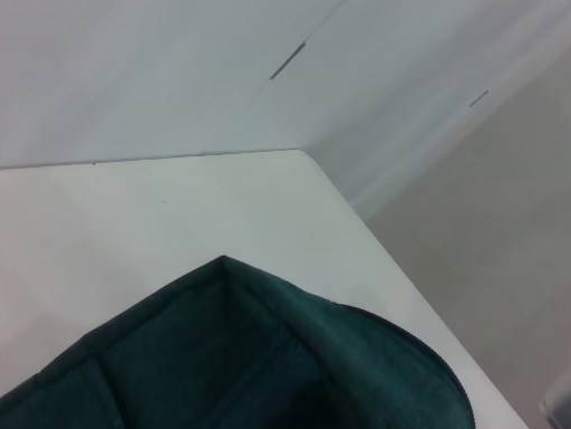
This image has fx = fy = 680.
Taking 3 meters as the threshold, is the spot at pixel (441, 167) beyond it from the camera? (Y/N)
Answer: N.
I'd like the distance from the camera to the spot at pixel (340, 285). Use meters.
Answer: 0.68 meters.
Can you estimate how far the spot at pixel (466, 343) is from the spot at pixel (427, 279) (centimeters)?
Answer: 17 centimeters.
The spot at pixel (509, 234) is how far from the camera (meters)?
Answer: 1.49 meters.
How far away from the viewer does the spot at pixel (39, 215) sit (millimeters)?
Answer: 440 millimeters.
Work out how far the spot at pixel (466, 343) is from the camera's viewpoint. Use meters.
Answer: 1.57 meters.
